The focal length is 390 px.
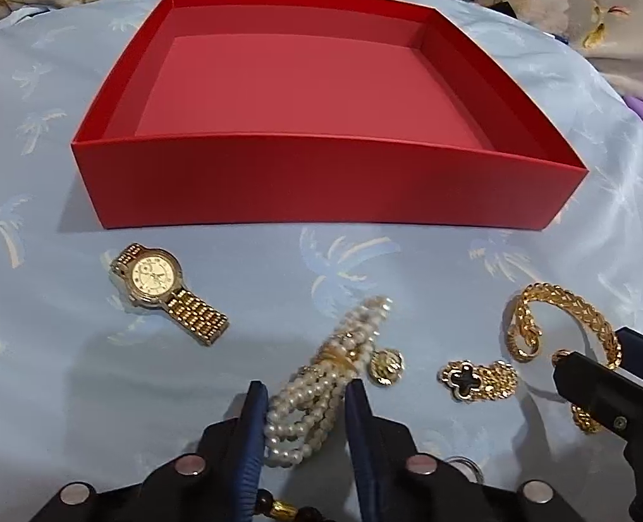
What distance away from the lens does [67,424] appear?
0.104 m

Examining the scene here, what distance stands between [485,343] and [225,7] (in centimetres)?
32.3

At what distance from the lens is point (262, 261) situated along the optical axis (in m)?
0.160

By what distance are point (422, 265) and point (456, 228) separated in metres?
0.036

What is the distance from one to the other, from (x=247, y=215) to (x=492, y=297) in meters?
0.117

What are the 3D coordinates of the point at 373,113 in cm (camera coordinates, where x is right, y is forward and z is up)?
(3.5, 24.5, 9.8)

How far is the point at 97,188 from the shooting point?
0.137m

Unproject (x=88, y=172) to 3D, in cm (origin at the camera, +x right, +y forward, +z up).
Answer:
(-9.0, 12.9, 3.6)

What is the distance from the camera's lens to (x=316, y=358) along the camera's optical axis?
0.447 ft

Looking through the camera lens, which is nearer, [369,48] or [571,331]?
[571,331]

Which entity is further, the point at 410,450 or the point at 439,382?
the point at 439,382

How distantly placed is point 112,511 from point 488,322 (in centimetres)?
15.5

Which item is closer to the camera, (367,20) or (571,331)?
(571,331)

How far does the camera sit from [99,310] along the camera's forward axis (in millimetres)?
133

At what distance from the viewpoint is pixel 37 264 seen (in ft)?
0.459

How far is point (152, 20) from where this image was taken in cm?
21.5

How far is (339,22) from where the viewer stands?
12.11 inches

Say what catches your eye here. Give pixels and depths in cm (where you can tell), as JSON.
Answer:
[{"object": "black-clover gold chain", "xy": [475, 378]}, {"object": "pearl bracelet", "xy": [341, 359]}, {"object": "open red box", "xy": [322, 183], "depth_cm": 15.7}, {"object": "gold watch", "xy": [158, 277], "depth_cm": 13.6}, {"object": "wide gold bangle", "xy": [557, 299]}]
